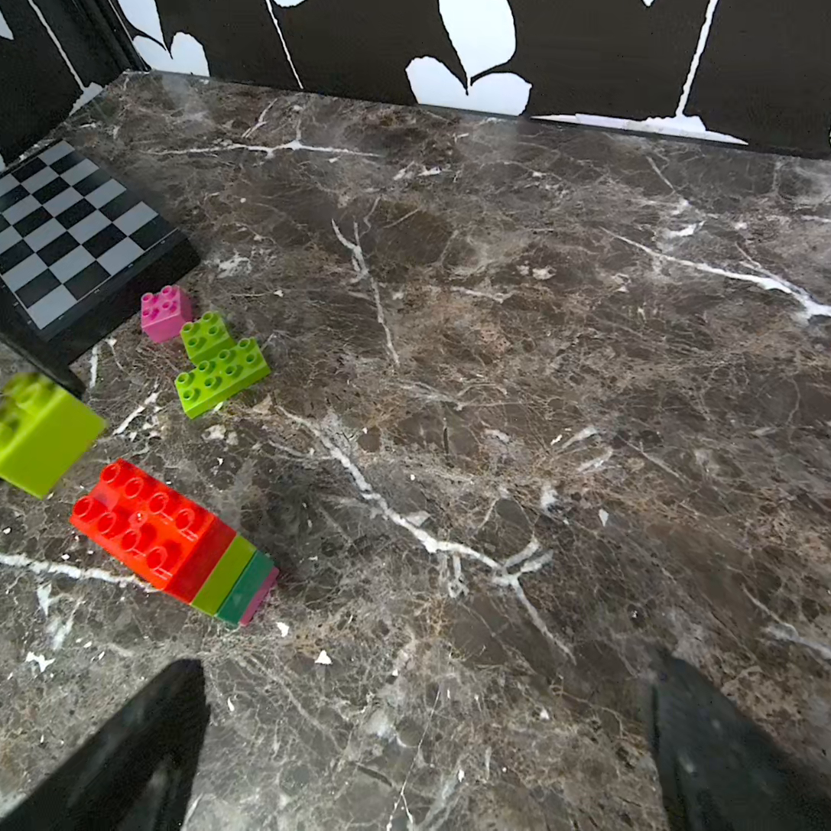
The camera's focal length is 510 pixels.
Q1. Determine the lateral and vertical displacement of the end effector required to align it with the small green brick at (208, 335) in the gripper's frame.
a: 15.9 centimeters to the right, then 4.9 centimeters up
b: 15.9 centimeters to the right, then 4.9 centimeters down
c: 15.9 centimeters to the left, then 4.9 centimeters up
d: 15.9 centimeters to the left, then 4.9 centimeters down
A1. d

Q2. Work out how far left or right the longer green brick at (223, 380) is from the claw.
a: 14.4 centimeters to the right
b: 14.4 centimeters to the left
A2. b

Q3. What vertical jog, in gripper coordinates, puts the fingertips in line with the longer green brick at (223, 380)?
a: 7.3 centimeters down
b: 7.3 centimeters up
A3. a

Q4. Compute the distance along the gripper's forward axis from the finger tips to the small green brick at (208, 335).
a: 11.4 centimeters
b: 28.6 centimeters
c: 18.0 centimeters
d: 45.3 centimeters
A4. b

